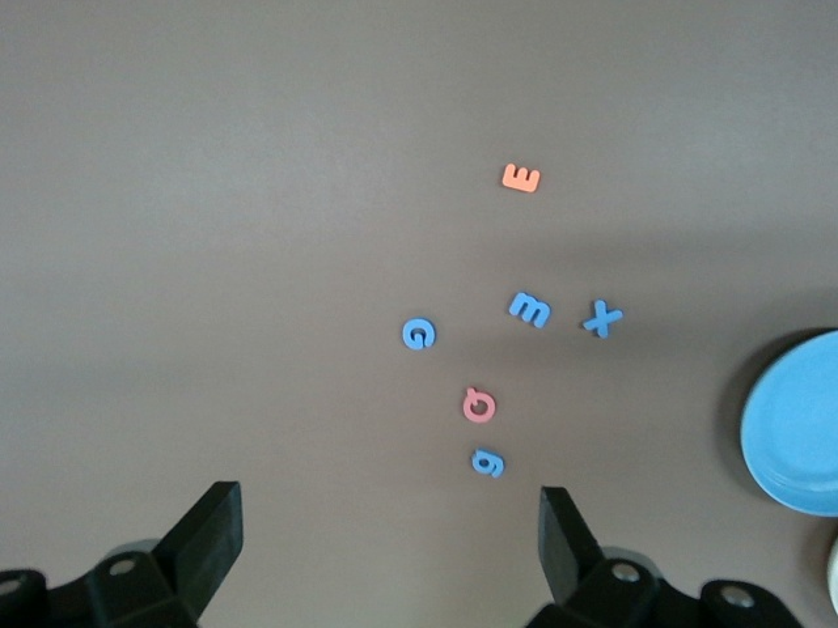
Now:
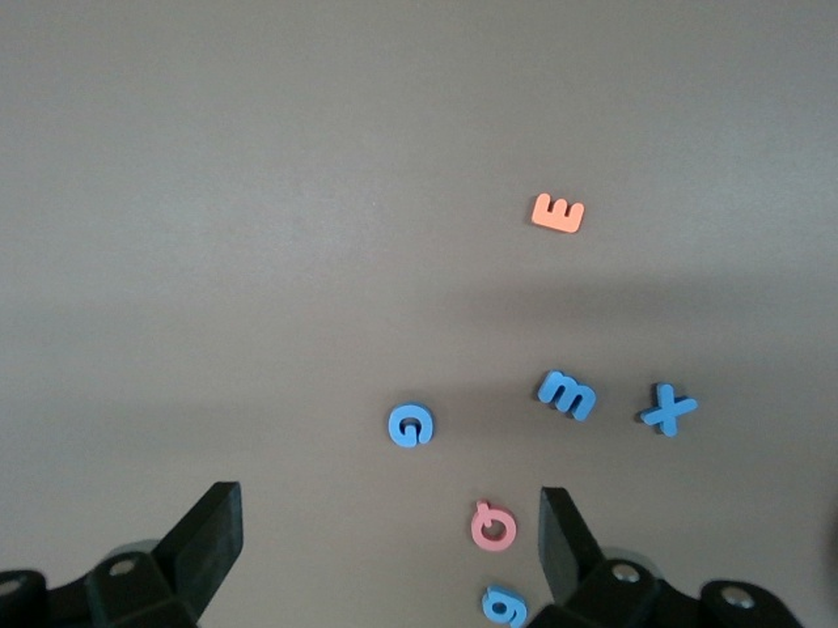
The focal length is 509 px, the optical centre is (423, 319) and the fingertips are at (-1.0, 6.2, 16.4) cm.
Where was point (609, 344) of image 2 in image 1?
[559, 272]
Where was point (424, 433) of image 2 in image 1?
[429, 339]
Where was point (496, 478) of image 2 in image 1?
[481, 371]
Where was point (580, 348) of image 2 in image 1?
[539, 276]
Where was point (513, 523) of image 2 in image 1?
[493, 403]
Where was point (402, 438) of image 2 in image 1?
[413, 343]
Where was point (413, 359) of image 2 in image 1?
[419, 286]
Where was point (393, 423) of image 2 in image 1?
[406, 332]
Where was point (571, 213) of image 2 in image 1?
[530, 178]
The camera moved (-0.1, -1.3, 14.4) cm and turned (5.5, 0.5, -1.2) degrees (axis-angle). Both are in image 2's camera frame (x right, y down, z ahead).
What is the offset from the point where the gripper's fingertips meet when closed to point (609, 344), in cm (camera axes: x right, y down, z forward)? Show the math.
In image 1: (559, 272)
Lens distortion: small
With the camera's turn undone = (559, 272) rotated by (-5.5, -0.5, 1.2) degrees = (554, 324)
Shift in x = 554 - 609 = -55 px
Pixels from centre = 554 - 423 = 131 px
Depth = (focal length * move right - pixels from centre * move ahead) / shift = (509 * (-0.1) - 131 * 14.4) / (-55) = (-50.9 - 1886.4) / (-55) = -1937.3 / (-55) = 35.2 cm
Right of the camera = (x - centre x) * depth / focal length = (609 - 423) * 35.2 / 509 = 12.9 cm
Down from the camera = (y - centre y) * depth / focal length = (344 - 319) * 35.2 / 509 = 1.7 cm
From the fingertips = (right, down, depth) - fingertips = (12.9, 1.7, 35.2) - (-1.0, 6.2, 16.4) = (13.9, -4.5, 18.8) cm
Between the fingers? no
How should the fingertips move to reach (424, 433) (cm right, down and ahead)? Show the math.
In image 1: (429, 339)
Lens distortion: small
With the camera's turn undone = (429, 339) rotated by (-5.5, -0.5, 1.2) degrees = (424, 388)
Shift in y = 388 - 433 = -45 px
Pixels from centre = 388 - 319 = 69 px
Depth = (focal length * move down - pixels from centre * move ahead) / shift = (509 * (-1.3) - 69 * 14.4) / (-45) = (-661.7 - 993.6) / (-45) = -1655.3 / (-45) = 36.8 cm
Right of the camera = (x - centre x) * depth / focal length = (424 - 423) * 36.8 / 509 = 0.1 cm
Down from the camera = (y - centre y) * depth / focal length = (433 - 319) * 36.8 / 509 = 8.2 cm
From the fingertips = (right, down, depth) - fingertips = (0.1, 8.2, 36.8) - (-1.0, 6.2, 16.4) = (1.1, 2.0, 20.4) cm
Between the fingers? no
